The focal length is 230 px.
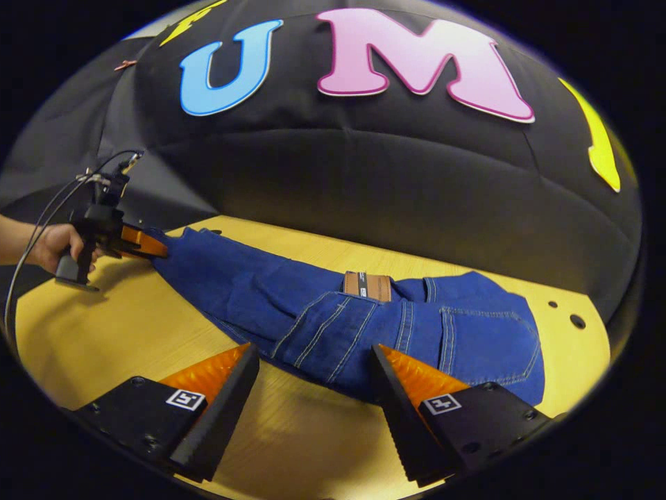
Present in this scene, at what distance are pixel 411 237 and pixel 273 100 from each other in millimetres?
419

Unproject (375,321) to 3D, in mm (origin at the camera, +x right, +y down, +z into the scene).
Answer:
(41, 76, 198)

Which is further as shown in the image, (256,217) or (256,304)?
(256,217)

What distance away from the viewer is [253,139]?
41.1cm

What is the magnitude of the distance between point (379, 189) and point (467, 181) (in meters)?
0.16

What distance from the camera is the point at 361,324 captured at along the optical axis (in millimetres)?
195

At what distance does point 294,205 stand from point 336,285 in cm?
30.0

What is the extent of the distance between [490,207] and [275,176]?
44.5 centimetres

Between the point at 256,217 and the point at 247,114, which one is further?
the point at 256,217

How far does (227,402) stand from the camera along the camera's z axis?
6.8 centimetres

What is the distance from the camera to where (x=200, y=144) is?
1.520 feet

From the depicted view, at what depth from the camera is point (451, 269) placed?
40.4 cm

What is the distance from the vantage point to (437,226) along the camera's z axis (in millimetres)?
390

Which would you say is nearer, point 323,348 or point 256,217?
point 323,348

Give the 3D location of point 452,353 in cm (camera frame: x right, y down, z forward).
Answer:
(10.8, 10.1, 15.7)

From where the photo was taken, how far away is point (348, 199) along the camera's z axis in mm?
434

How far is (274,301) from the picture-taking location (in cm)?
23.6

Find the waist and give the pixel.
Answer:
[464, 333]
